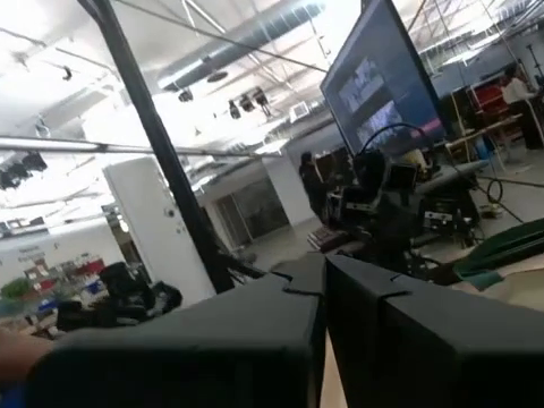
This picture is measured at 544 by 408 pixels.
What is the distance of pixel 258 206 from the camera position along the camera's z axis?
16.418 ft

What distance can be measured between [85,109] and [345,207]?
13.264 feet

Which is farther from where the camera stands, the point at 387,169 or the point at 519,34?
the point at 519,34

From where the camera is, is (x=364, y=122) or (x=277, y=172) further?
(x=277, y=172)

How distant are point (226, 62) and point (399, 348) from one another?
14.773 feet

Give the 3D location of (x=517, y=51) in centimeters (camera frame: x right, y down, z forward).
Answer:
(310.1, -192.5, 449.6)

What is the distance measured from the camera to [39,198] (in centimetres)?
413.8

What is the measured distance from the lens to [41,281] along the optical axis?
3.939 meters

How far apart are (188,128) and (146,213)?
125.9 cm

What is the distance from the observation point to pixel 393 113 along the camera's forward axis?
43.25 inches

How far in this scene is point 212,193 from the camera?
16.700 ft

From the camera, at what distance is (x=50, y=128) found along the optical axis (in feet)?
12.877

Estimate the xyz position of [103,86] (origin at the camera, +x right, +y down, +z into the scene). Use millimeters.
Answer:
(-1703, -1190, 3826)

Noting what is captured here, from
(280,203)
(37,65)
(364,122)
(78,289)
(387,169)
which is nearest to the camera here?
(387,169)

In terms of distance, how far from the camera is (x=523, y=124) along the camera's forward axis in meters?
4.729

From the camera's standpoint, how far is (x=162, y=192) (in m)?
4.480

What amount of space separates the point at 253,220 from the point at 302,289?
4958 mm

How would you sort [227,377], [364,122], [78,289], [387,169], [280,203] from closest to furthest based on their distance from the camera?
[227,377] < [387,169] < [364,122] < [78,289] < [280,203]

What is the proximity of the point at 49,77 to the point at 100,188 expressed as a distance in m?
1.328

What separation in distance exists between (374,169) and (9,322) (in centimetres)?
364.2

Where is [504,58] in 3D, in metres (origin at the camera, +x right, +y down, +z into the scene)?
(2.975, -1.859, 4.554)

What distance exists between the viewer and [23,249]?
397.0 centimetres

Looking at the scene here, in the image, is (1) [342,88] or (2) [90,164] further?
(2) [90,164]
